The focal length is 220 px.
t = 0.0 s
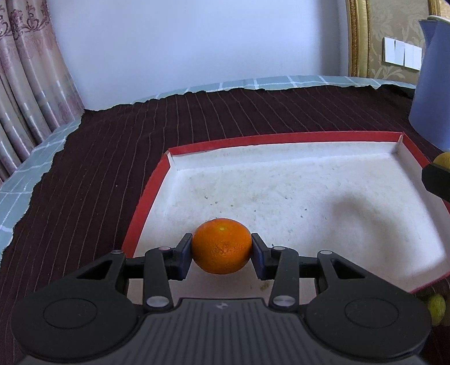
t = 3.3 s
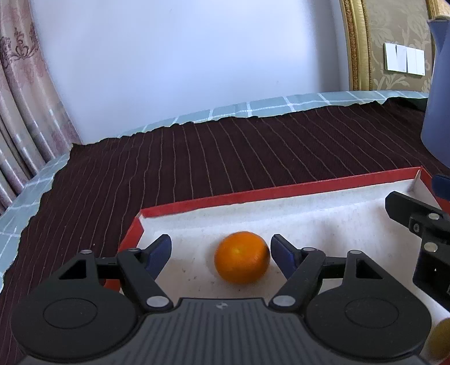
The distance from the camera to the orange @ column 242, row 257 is 15.1 cm.
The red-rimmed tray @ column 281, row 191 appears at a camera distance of 19.3 cm.
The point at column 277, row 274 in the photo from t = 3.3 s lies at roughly 16.2 cm from the camera.
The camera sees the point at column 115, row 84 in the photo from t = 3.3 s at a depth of 73.5 cm.
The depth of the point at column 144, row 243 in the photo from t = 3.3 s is 20.3 cm.
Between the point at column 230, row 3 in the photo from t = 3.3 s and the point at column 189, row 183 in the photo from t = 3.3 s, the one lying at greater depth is the point at column 230, row 3 in the photo from t = 3.3 s.
